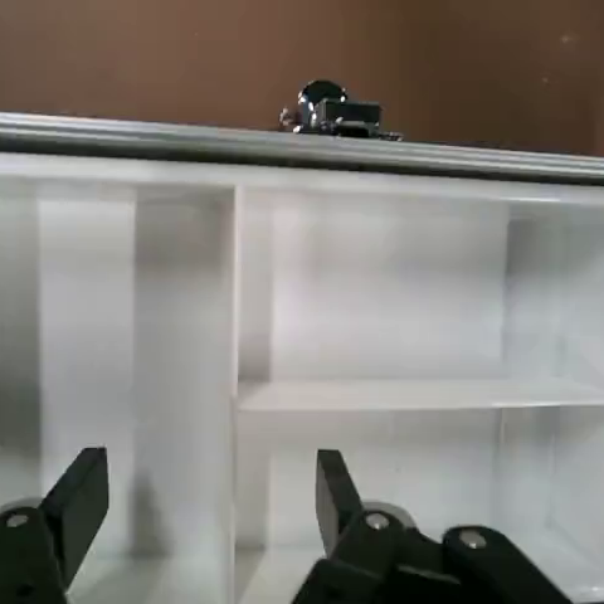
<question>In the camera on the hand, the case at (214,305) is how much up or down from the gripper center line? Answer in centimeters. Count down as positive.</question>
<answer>-4.9</answer>
